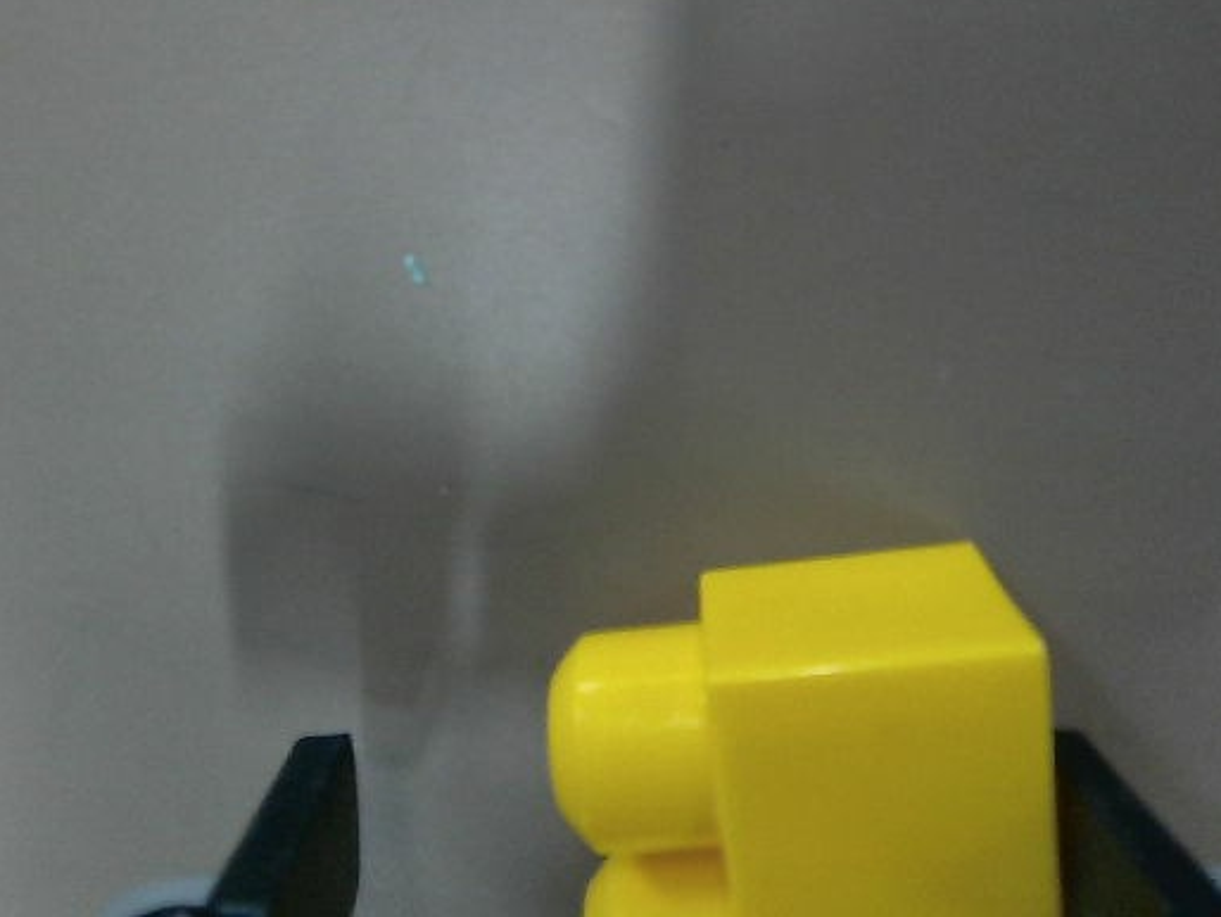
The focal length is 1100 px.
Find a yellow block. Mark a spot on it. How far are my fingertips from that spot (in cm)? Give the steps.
Where the fingertips would meet: pixel (695, 746), depth ≈ 16.0 cm
Yellow block: pixel (837, 737), depth ≈ 12.3 cm
Ahead = object depth - fingertip depth = 12.3 - 16.0 = -3.7 cm
Right of the fingertips ≈ 1.3 cm
Down from the fingertips ≈ -1.4 cm
Total distance = sqrt(ahead^2 + right^2 + down^2) = sqrt((-3.7)^2 + 1.3^2 + (-1.4)^2) = 4.2 cm
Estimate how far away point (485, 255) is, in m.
0.148
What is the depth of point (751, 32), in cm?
14.1
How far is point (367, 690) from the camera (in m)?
0.162
